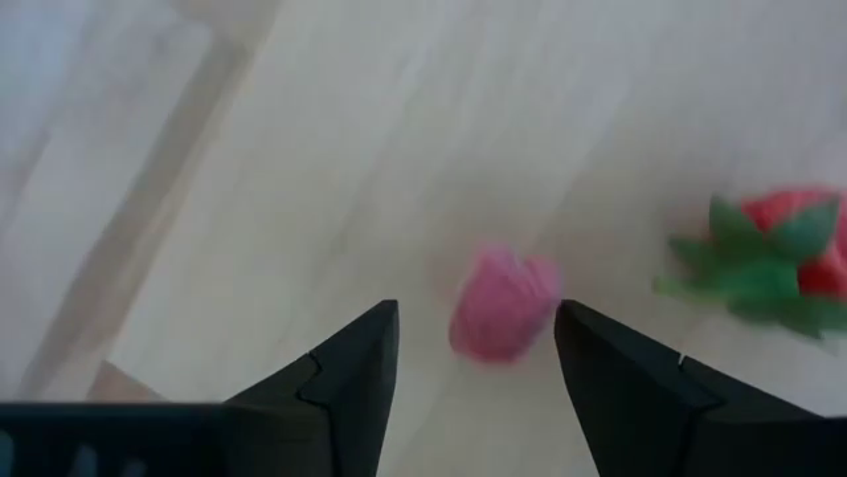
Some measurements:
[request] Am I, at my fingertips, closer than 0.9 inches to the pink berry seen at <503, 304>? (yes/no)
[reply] yes
